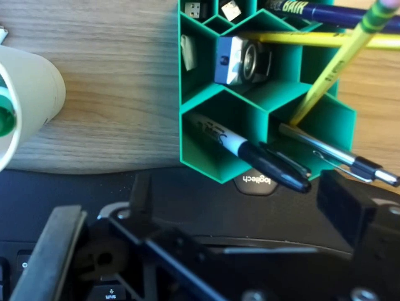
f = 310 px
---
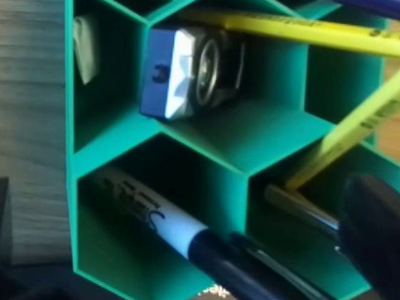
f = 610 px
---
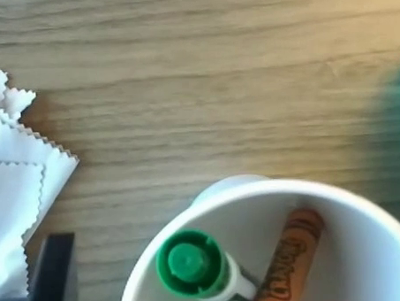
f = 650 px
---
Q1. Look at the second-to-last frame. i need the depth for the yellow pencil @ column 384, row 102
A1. 154 millimetres

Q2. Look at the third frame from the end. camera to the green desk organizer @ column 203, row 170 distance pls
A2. 195 millimetres

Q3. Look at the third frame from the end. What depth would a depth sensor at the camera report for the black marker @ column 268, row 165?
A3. 173 millimetres

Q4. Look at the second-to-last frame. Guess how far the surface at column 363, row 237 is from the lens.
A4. 164 millimetres

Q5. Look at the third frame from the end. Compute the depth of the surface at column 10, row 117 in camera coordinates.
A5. 155 millimetres

